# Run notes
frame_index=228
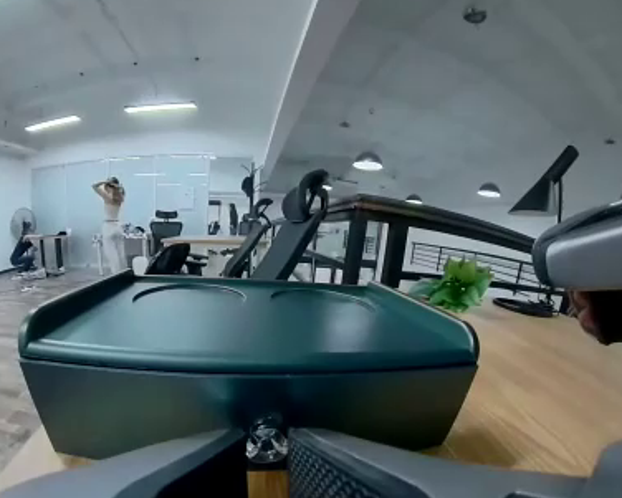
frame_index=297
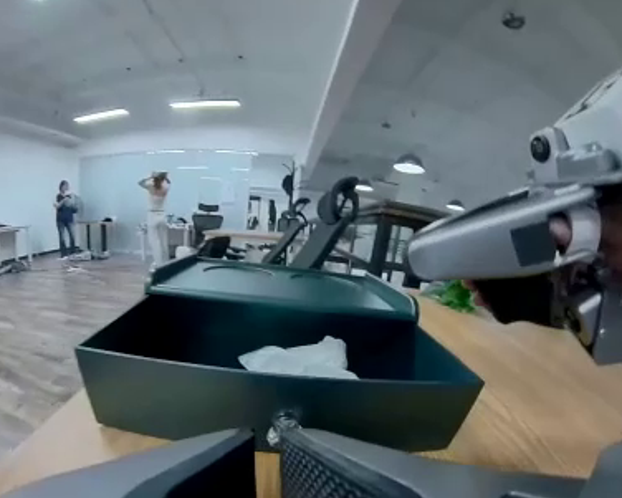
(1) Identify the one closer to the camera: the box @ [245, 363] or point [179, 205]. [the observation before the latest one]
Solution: the box @ [245, 363]
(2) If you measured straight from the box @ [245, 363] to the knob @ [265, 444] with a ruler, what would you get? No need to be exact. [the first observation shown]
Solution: 4cm
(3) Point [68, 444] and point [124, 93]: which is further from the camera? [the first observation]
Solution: point [124, 93]
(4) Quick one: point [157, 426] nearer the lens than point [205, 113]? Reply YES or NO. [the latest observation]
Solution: YES
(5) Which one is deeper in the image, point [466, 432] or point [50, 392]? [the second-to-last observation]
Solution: point [466, 432]
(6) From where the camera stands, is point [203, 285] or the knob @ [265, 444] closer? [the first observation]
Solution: the knob @ [265, 444]
